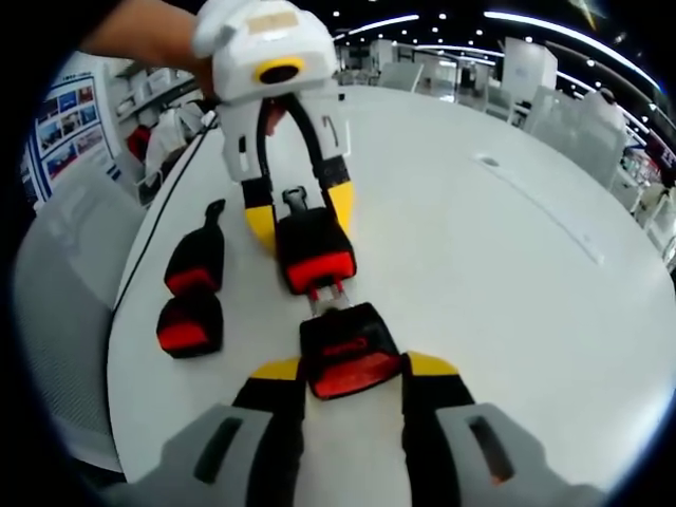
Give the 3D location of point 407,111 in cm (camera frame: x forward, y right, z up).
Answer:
(55.6, 18.7, 45.5)

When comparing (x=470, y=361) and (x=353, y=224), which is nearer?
(x=470, y=361)

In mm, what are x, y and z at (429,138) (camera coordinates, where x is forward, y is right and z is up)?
(375, 166, 241)

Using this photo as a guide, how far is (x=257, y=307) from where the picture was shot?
0.509ft

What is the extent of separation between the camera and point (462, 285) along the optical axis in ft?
0.513

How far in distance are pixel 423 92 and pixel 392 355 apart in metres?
5.670

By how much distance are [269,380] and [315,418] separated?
1.93 inches

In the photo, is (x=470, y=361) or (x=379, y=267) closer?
(x=470, y=361)

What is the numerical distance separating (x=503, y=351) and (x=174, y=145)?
195.7 cm

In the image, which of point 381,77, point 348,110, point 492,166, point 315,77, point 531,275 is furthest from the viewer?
point 381,77

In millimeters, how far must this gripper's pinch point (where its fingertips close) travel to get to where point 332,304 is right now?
42

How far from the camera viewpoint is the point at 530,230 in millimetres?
194

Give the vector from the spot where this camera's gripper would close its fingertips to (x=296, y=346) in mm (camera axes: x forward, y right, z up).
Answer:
(9, -36, 5)

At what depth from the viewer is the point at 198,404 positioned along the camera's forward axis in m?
0.104

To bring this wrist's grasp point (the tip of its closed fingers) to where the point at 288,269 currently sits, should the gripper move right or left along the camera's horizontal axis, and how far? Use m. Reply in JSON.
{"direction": "left", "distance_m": 0.041}

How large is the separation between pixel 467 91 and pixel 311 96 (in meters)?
5.647

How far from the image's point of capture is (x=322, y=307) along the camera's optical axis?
15.0 centimetres

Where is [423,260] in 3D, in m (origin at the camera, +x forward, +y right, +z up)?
(0.176, 0.063, 0.000)

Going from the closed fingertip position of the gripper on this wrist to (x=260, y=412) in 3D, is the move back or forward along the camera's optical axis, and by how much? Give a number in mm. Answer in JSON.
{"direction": "back", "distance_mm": 66}

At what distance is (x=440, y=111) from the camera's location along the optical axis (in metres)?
0.586

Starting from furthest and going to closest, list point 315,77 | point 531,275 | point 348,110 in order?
point 348,110 → point 531,275 → point 315,77

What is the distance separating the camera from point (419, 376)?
82 mm

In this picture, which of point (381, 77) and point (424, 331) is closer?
point (424, 331)

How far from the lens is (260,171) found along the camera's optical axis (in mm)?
146

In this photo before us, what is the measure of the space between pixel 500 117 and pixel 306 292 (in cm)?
319.4

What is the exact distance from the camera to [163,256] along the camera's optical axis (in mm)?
203

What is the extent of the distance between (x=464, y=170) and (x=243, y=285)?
0.326 m
